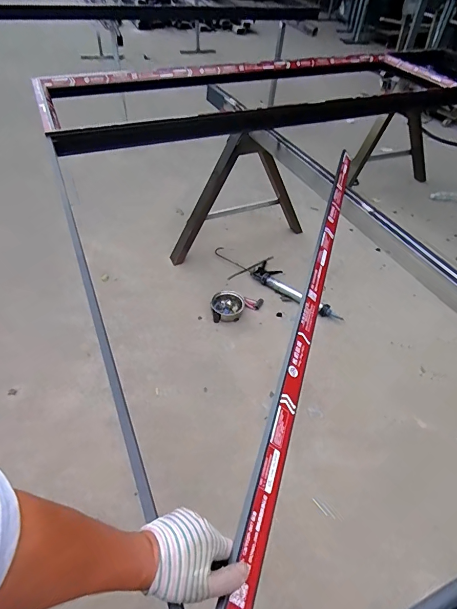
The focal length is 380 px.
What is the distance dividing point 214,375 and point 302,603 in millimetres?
850

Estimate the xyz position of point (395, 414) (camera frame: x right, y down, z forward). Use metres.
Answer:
(0.700, 0.460, 1.603)

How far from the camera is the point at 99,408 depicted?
1588mm

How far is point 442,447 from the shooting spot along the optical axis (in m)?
1.481

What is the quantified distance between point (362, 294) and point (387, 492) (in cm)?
110.1

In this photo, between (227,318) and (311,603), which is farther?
(227,318)

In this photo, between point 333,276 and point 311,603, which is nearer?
point 311,603

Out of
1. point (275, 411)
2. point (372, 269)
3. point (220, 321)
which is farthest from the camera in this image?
point (372, 269)

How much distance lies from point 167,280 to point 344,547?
1.447 m

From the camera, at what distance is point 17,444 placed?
1.452 meters

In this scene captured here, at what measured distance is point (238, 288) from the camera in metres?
2.043

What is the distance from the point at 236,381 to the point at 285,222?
118.8cm

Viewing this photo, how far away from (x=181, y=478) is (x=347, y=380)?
2.722ft

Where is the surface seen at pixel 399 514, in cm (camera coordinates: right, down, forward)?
(58.7, 71.9, 131.2)

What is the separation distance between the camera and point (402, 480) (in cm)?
138.6

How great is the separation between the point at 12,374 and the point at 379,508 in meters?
1.567

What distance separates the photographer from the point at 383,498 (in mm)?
1361

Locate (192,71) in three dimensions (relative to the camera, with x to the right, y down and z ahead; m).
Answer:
(-0.188, -1.229, 2.021)

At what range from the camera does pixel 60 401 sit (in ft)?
5.155

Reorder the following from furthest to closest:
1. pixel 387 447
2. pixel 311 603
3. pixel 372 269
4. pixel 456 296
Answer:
1. pixel 372 269
2. pixel 387 447
3. pixel 311 603
4. pixel 456 296

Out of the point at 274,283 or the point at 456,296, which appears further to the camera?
the point at 274,283

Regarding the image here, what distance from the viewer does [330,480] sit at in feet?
4.780

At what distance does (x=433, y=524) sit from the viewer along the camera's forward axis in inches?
49.47
